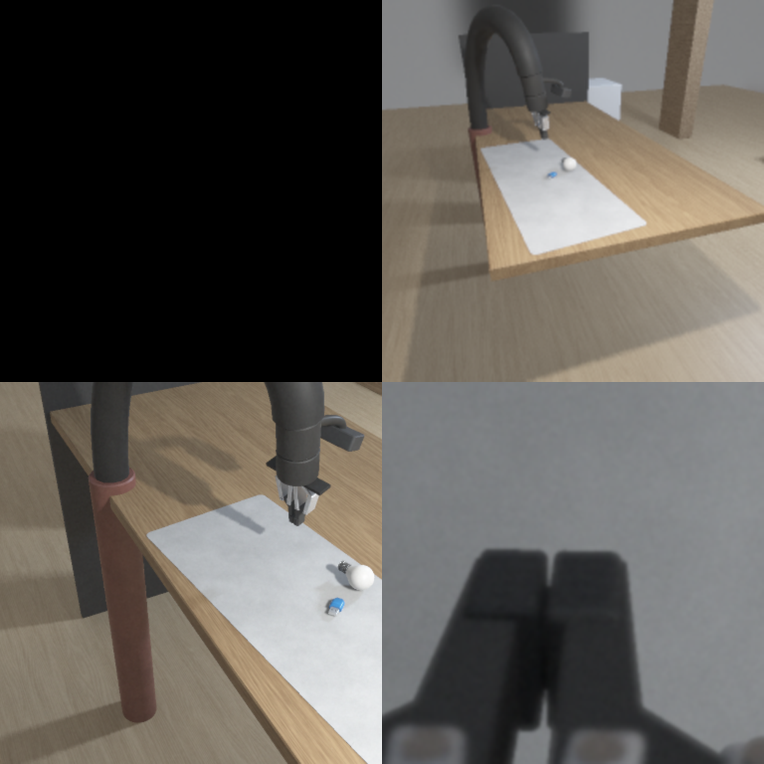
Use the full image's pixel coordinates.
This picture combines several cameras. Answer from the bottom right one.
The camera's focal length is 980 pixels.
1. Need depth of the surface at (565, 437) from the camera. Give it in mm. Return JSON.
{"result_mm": 190}
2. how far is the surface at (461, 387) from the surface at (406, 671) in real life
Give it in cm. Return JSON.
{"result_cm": 6.2}
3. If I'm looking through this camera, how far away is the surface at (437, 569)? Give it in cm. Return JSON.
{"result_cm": 20.2}
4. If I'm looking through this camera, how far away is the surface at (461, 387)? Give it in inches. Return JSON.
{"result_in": 7.5}
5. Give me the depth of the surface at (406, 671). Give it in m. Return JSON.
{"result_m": 0.211}
